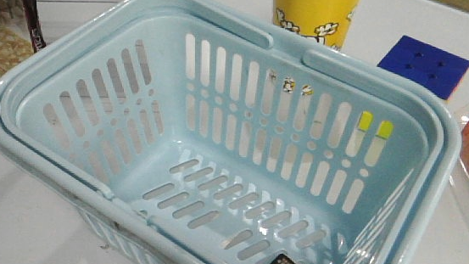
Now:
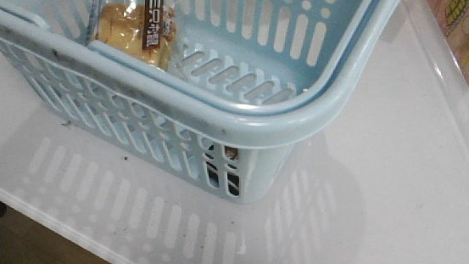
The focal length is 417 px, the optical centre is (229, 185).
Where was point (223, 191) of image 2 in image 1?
out of view
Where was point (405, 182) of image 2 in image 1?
out of view
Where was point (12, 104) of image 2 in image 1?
[56, 221]
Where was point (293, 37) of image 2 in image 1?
[331, 187]
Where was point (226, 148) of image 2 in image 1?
out of view
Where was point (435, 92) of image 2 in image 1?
out of view
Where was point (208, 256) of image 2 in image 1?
out of view
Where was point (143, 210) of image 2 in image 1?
out of view
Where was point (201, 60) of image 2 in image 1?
[240, 193]
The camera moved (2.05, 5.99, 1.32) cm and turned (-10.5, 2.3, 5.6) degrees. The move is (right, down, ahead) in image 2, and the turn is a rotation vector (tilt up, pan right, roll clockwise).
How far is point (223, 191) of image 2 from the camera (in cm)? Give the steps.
Same point in image 1: out of view, so can't triangulate
Estimated depth ≈ 37.4 cm
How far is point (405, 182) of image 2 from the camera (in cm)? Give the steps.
Same point in image 1: out of view, so can't triangulate
Estimated depth ≈ 40.9 cm
